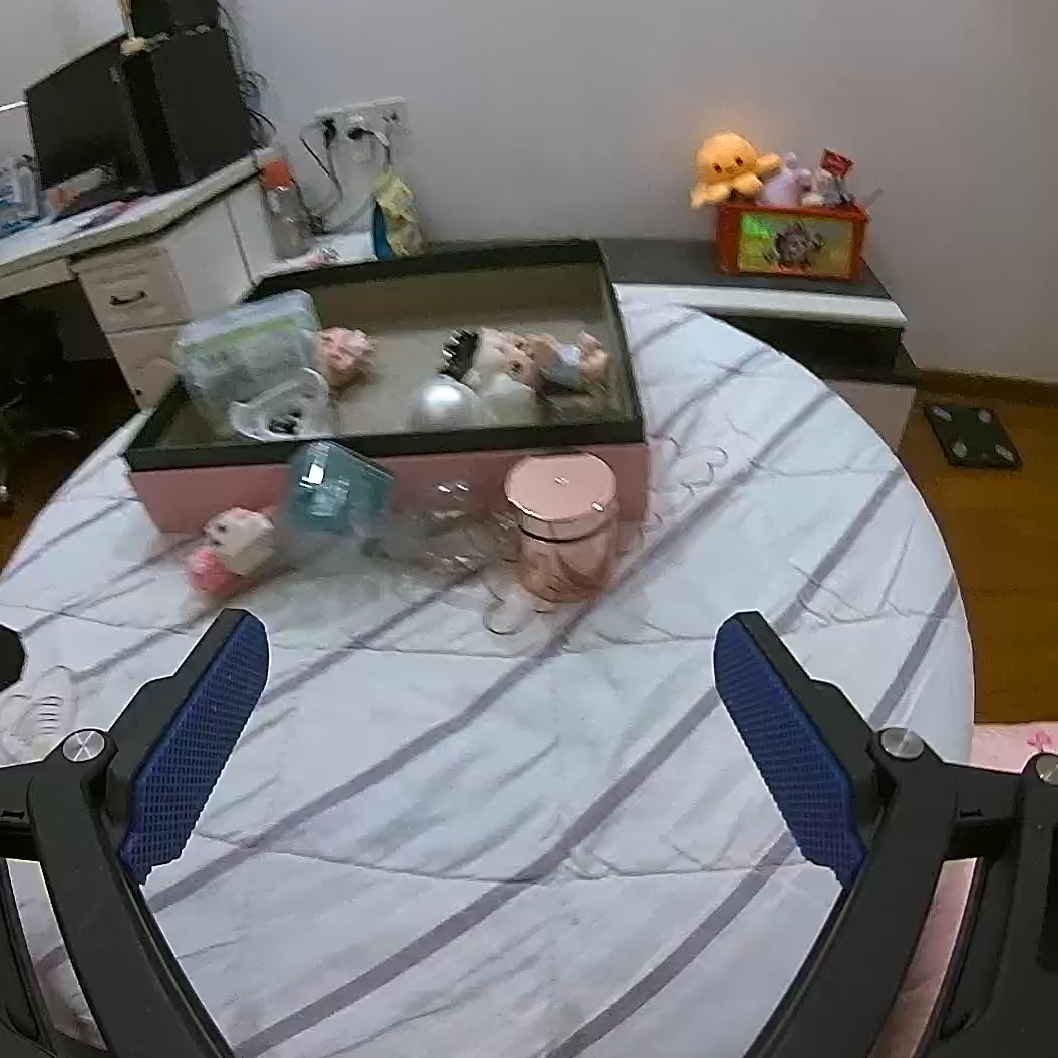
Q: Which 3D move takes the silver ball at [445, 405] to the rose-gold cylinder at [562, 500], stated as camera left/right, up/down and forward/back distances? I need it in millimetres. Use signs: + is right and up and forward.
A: +51, -43, -71
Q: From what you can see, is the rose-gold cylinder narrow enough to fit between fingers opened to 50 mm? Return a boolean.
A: True
